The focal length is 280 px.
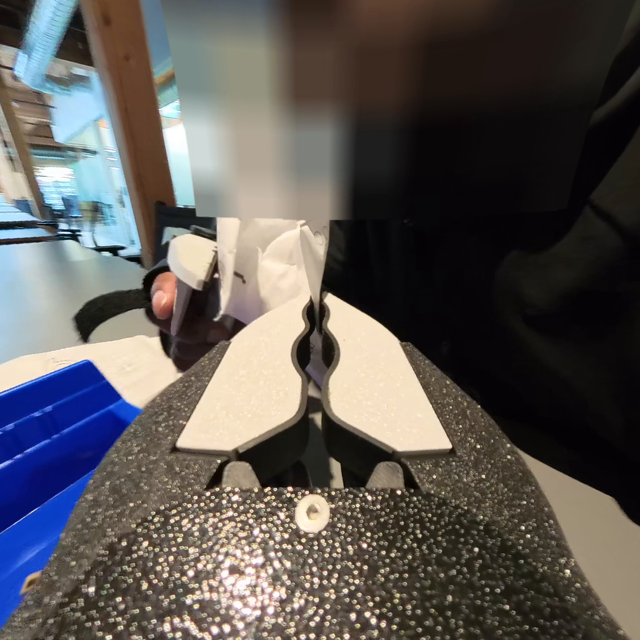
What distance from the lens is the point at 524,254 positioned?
0.850 ft

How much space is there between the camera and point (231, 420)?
2.70 inches

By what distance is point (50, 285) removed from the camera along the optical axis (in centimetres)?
92.3

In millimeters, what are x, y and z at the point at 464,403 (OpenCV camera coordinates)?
(37, 22, 75)

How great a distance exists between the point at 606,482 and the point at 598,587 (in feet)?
0.351

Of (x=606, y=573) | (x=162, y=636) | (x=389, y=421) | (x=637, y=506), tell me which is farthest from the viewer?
(x=637, y=506)

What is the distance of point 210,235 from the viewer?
0.210m

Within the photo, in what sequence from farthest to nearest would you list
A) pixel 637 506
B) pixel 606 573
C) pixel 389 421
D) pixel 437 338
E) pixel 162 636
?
pixel 437 338
pixel 637 506
pixel 606 573
pixel 389 421
pixel 162 636

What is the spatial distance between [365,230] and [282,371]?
0.365m

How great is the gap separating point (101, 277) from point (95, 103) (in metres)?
5.741

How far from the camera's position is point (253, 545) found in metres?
0.045

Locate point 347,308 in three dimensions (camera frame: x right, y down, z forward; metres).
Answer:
(0.011, -0.005, 0.113)

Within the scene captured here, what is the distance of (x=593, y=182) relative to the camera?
221 millimetres

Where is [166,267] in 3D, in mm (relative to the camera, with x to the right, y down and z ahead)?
(-108, -37, 197)

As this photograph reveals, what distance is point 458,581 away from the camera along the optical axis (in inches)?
1.66

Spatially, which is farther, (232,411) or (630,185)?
(630,185)

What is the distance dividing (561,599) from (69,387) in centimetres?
31.7

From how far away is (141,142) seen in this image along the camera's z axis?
49.49 inches

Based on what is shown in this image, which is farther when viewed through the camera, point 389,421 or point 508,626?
point 389,421

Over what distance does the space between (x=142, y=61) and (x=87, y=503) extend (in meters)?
1.748

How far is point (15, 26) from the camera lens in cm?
375.0

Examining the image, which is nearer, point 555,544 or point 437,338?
point 555,544

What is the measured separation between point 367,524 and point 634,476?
37.1cm
